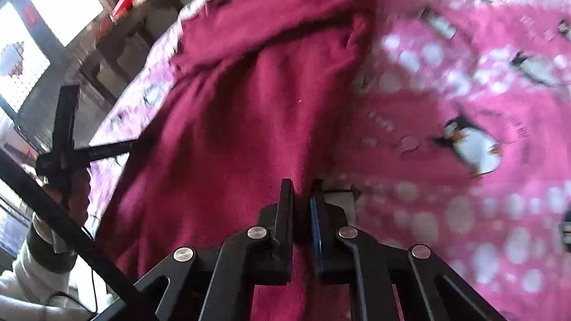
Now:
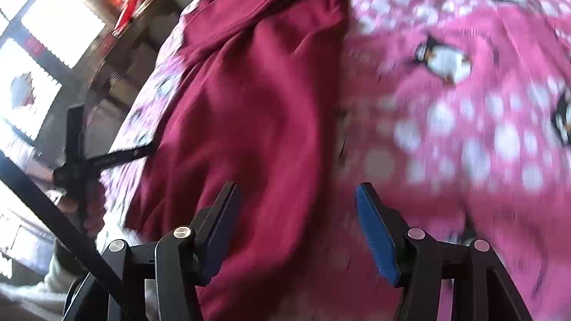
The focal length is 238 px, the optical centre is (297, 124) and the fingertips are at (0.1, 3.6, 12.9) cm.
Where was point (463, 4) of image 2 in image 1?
[498, 79]
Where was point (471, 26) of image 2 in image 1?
[505, 108]
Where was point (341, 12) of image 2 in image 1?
[358, 55]
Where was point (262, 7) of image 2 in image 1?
[272, 32]
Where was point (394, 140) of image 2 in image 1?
[411, 235]
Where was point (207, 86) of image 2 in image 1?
[196, 110]
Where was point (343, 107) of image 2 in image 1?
[358, 185]
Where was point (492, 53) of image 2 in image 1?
[522, 146]
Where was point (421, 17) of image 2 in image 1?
[451, 85]
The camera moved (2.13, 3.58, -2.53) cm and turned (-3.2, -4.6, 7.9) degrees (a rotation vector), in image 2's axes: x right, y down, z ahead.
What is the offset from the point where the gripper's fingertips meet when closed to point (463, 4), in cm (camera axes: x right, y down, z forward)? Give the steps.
Match in image 1: (498, 79)
Lens distortion: too large to triangulate
Estimated depth ≈ 14.6 cm
Right of the camera ≈ 14.2 cm
Down from the camera ≈ -10.2 cm
From the fingertips = (right, down, depth) - fingertips = (14.2, -10.2, 14.6) - (0.1, 3.6, 12.9) = (14.1, -13.8, 1.7) cm
Between the fingers? no
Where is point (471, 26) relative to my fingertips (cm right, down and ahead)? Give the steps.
Match in image 1: (505, 108)
Lens distortion: too large to triangulate
Estimated depth ≈ 13.2 cm
Right of the camera ≈ 13.2 cm
Down from the camera ≈ -7.4 cm
From the fingertips = (right, down, depth) - fingertips = (13.2, -7.4, 13.2) - (0.1, 3.6, 12.9) = (13.1, -11.0, 0.3) cm
Between the fingers? no
